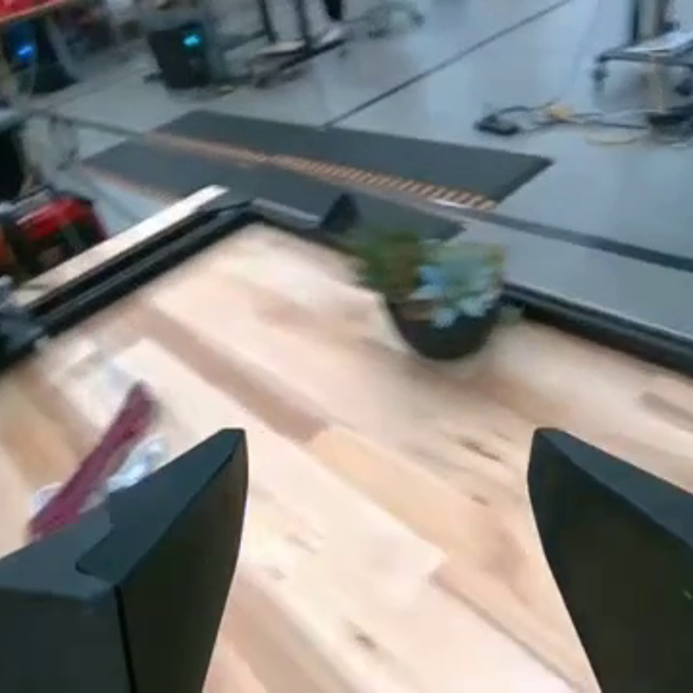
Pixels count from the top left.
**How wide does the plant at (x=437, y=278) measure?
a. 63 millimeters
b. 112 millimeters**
a.

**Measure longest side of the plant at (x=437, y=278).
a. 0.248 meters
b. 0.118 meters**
b.

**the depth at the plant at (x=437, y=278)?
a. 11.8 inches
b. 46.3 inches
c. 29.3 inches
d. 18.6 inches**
d.

